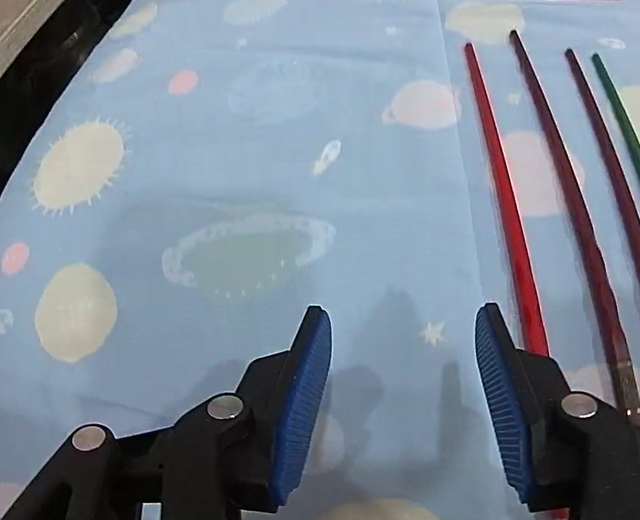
Input: Guess how far the spot at pixel [317, 58] is from the lens. I need it in millimeters. Leave out the unit.
Output: 254
Input: Which of these is closer to the viewer: the spot at pixel [376, 468] or the spot at pixel [482, 170]?
Output: spot at pixel [376, 468]
Input: Estimate the distance that separates the spot at pixel [400, 296] and the spot at pixel [376, 468]. I need it in millimeters. Leave out the unit.
Output: 65
Input: checking depth order, the spot at pixel [541, 397] or the spot at pixel [128, 18] nearer the camera?
Output: spot at pixel [541, 397]
